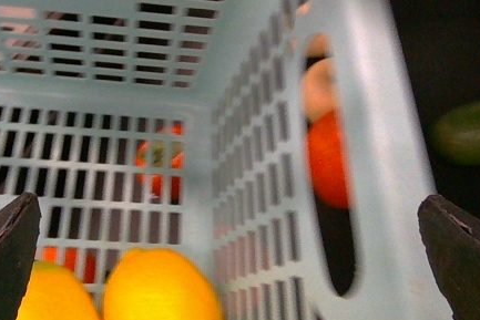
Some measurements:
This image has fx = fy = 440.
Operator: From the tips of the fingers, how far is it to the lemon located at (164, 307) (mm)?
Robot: 151
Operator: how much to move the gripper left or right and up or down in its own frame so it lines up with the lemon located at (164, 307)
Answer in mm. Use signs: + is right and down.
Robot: (-21, 131)
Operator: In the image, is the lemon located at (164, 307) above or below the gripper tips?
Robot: below
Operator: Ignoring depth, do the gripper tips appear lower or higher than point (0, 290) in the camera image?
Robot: higher
